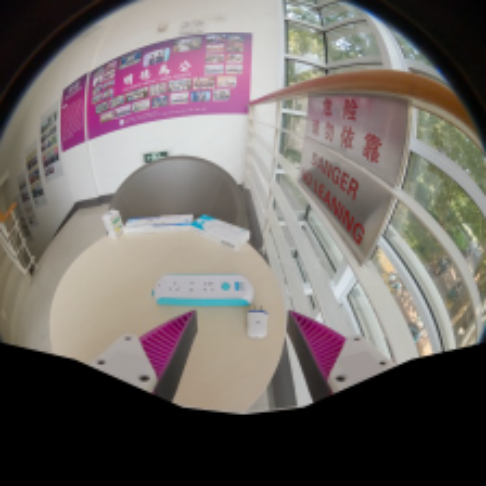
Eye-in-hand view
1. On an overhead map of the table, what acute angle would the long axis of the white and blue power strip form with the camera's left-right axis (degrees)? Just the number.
4
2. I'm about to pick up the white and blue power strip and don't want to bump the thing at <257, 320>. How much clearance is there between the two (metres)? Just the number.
0.015
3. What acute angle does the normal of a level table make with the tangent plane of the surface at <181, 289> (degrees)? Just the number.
89
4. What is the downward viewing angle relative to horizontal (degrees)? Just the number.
39
